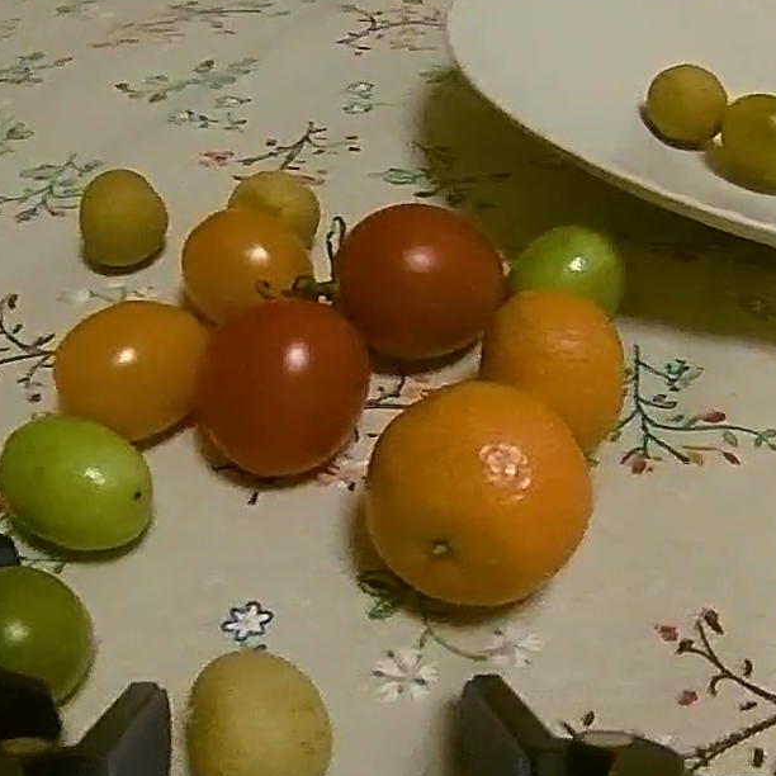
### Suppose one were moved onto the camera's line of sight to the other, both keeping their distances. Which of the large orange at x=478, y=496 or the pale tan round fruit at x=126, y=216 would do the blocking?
the large orange

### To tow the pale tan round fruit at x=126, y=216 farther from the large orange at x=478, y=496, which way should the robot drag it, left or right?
left

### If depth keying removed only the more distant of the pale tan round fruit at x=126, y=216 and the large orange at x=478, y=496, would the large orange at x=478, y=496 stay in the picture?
yes

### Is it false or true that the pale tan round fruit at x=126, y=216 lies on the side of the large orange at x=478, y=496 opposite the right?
true

